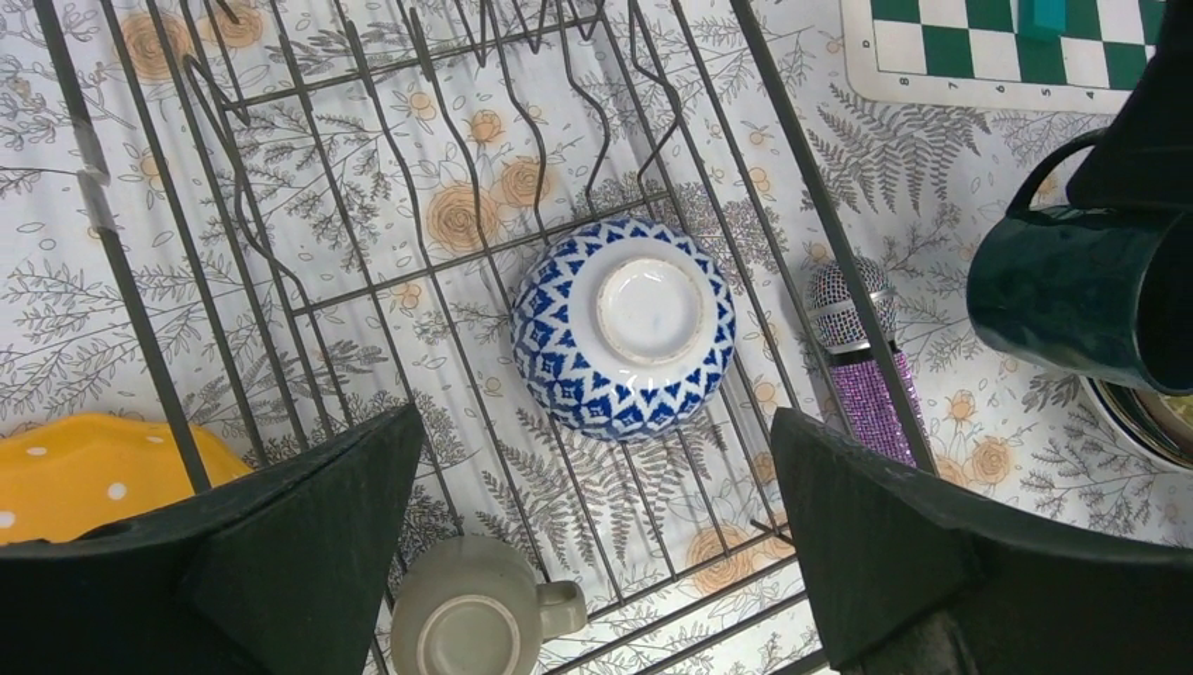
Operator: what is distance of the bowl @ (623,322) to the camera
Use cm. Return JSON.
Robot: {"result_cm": 26.2}
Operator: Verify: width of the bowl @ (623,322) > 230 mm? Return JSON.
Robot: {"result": false}
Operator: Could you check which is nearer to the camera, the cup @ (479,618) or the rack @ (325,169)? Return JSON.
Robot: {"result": "cup"}
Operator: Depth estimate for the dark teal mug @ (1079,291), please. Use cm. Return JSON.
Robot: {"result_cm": 26.7}
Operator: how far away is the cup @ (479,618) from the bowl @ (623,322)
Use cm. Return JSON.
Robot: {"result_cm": 13.3}
